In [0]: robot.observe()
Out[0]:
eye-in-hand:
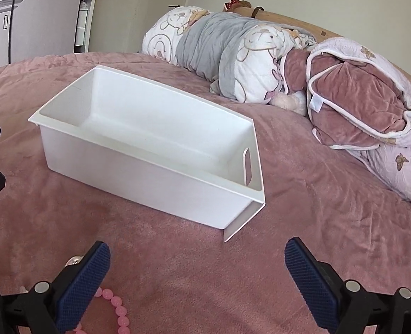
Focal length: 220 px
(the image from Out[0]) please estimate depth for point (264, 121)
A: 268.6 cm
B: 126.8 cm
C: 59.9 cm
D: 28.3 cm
C
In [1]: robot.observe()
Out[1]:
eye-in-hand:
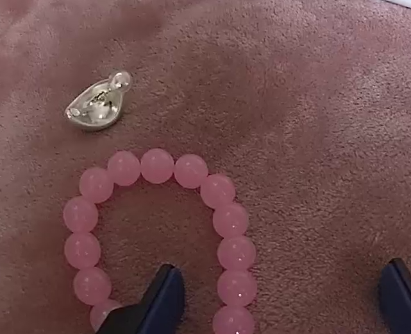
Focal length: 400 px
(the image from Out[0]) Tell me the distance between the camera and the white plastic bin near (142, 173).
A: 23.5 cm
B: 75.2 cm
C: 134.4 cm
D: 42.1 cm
A
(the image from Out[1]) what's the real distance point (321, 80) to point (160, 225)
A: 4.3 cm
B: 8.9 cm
B
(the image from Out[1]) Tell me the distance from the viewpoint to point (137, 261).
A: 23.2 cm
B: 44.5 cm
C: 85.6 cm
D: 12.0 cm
D
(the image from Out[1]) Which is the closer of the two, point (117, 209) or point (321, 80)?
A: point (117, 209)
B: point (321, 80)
A
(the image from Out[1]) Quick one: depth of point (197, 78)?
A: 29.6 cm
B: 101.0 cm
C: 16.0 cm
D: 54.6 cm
C
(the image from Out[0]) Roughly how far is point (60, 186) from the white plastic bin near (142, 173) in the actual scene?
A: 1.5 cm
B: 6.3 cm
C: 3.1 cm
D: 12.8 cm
D
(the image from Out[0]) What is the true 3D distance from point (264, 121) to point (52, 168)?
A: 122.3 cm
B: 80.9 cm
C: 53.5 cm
C
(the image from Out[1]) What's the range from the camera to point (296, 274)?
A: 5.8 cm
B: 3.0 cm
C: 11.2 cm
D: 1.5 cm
C
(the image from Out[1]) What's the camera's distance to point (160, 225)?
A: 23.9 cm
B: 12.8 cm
B
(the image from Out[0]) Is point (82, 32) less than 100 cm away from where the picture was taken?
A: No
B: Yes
A
